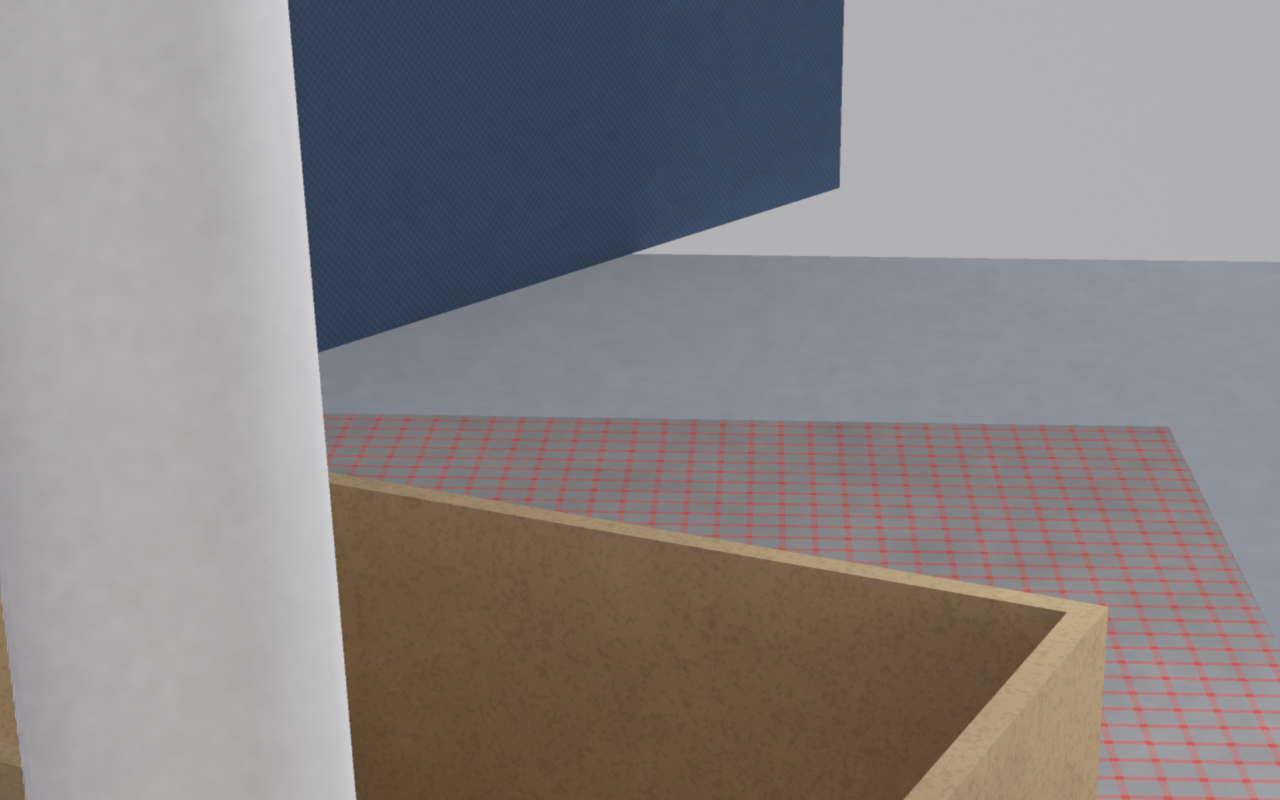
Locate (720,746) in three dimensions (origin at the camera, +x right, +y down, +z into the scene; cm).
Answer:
(3.4, 14.6, 103.6)

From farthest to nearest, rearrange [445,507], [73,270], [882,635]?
[445,507], [882,635], [73,270]

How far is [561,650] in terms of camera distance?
106.0 centimetres

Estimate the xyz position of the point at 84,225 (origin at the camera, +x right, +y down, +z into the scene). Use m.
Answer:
(-0.120, -0.038, 0.529)

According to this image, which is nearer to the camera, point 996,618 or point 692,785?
point 996,618

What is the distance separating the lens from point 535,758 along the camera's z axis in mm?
1082

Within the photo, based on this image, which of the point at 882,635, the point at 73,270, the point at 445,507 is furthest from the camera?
the point at 445,507

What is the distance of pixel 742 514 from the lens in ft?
5.085

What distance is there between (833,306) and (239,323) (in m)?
4.469

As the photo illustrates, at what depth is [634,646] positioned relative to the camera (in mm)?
1042

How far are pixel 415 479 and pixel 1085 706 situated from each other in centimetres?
74.7

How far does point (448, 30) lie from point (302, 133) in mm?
434

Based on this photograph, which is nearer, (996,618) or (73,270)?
(73,270)

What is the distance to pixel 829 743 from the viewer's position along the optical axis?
1.012 meters

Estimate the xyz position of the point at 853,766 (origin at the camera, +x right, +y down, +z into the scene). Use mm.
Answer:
(88, 151, 1010)

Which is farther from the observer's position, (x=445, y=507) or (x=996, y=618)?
(x=445, y=507)

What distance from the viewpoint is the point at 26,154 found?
528 mm

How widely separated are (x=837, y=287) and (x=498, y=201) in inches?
28.82

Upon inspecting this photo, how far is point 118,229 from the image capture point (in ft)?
1.739

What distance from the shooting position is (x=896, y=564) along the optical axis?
146.7 centimetres

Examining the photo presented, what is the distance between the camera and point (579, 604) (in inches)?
41.31

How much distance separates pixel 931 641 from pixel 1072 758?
0.251 ft

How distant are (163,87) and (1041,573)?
100.2 centimetres
